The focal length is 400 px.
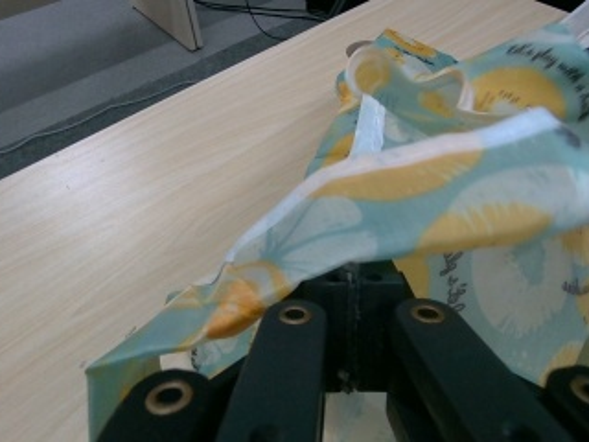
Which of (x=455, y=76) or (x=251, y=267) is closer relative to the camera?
(x=251, y=267)

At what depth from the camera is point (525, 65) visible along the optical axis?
187mm

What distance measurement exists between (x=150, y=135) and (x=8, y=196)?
0.422 feet

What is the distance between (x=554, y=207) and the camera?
0.088 m

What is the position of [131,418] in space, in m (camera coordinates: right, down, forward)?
(-0.022, 0.027, 0.054)

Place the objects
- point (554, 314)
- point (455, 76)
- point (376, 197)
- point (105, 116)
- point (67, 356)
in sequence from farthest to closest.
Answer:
1. point (105, 116)
2. point (67, 356)
3. point (455, 76)
4. point (554, 314)
5. point (376, 197)

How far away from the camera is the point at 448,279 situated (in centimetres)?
13.6

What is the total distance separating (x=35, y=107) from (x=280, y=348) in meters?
1.705

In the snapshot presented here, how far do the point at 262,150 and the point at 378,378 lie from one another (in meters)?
0.307

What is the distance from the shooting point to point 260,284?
0.092 metres

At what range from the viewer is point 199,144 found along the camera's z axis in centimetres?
37.3

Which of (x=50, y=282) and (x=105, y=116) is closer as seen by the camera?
(x=50, y=282)

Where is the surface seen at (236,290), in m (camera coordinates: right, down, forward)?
(-0.013, 0.016, 0.092)

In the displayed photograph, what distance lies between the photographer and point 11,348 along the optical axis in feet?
0.847

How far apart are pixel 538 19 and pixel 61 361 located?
653 mm

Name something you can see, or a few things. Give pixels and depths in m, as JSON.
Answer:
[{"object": "cloth", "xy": [466, 194], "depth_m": 0.089}]

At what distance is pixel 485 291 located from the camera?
13.6 cm

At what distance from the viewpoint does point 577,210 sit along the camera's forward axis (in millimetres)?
88
